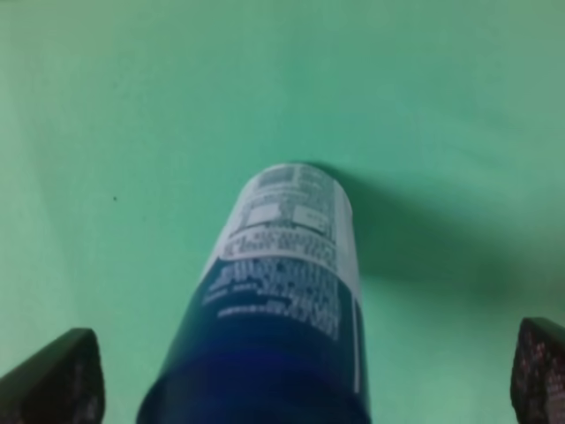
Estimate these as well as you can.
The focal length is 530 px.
Prompt: How far off is the spot at column 133, row 394 from the spot at column 489, row 49 (cm)? Tell me briefly.
Response: I'd say 23.4 centimetres.

Prompt: What's the range from the camera to the spot at column 133, row 394 (cm)? Tell me briefly.
Response: It's 27.8 centimetres away.

Prompt: What's the z-distance of the spot at column 489, row 49 from the camera (cm)? Tell me briefly.
Response: Estimated at 21.4 centimetres.

